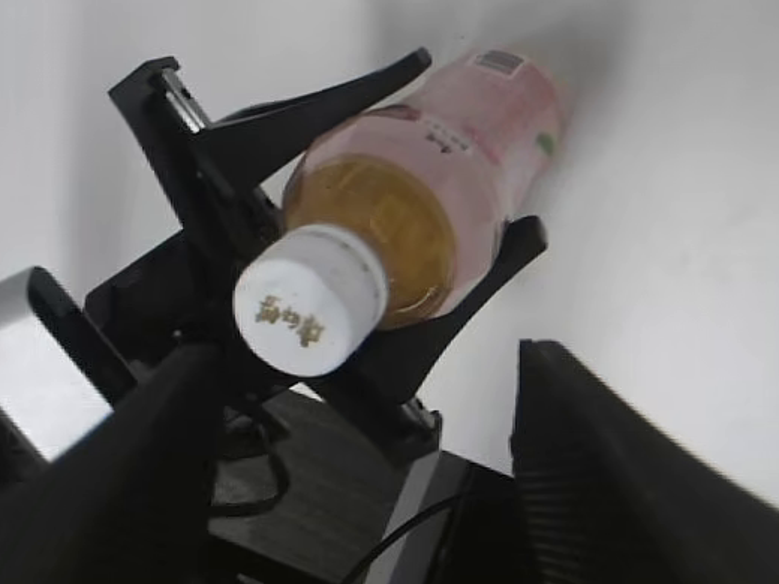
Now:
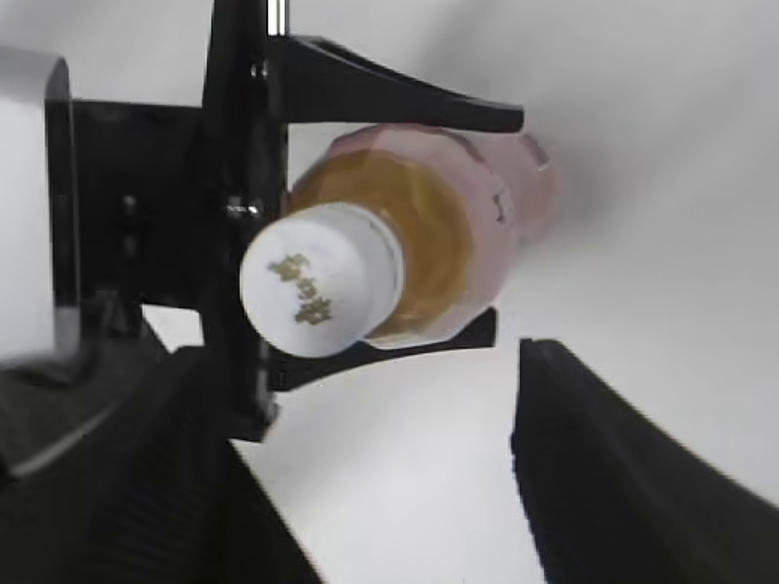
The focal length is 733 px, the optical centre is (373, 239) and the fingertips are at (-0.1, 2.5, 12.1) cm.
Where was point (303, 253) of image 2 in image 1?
[269, 293]
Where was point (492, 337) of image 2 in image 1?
[543, 242]
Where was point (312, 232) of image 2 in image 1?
[262, 272]
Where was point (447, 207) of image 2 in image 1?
[384, 177]
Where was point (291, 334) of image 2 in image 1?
[306, 359]
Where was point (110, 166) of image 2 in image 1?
[149, 316]
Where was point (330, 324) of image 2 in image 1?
[327, 333]
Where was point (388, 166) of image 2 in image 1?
[322, 175]
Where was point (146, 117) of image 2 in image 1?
[152, 262]
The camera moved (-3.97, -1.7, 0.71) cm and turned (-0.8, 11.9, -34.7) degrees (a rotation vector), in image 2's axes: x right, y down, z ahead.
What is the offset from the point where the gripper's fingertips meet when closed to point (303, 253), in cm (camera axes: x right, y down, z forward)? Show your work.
Match in image 1: (269, 293)
Lens distortion: small
Without the rotation = (269, 293) rotated by (0.8, -11.9, 34.7) degrees = (106, 167)
Shift in x = 106 - 303 = -197 px
Pixels from centre = 106 - 373 = -267 px
Depth = (focal length · move right - pixels from centre · move ahead) / shift = (733 · (-3.97) - (-267) · 0.71) / (-197) = (-2910.01 - (-189.57)) / (-197) = -2720.44 / (-197) = 13.8 cm
Right of the camera = (x - centre x) · depth / focal length = (303 - 373) · 13.8 / 733 = -1.3 cm
Down from the camera = (y - centre y) · depth / focal length = (253 - 239) · 13.8 / 733 = 0.3 cm
From the fingertips = (right, down, depth) - fingertips = (-1.3, 0.3, 13.8) - (-0.1, 2.5, 12.1) = (-1.2, -2.2, 1.7) cm
Would closing now pinch that exact spot? no
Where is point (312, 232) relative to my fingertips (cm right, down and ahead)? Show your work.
Match in image 1: (262, 272)
Lens distortion: small
Without the rotation = (262, 272) rotated by (0.8, -11.9, 34.7) degrees = (112, 144)
Shift in x = 112 - 312 = -200 px
Pixels from centre = 112 - 373 = -261 px
Depth = (focal length · move right - pixels from centre · move ahead) / shift = (733 · (-3.97) - (-261) · 0.71) / (-200) = (-2910.01 - (-185.31)) / (-200) = -2724.7 / (-200) = 13.6 cm
Right of the camera = (x - centre x) · depth / focal length = (312 - 373) · 13.6 / 733 = -1.1 cm
Down from the camera = (y - centre y) · depth / focal length = (232 - 239) · 13.6 / 733 = -0.1 cm
From the fingertips = (right, down, depth) - fingertips = (-1.1, -0.1, 13.6) - (-0.1, 2.5, 12.1) = (-1.0, -2.6, 1.5) cm
Would closing now pinch that exact spot? no
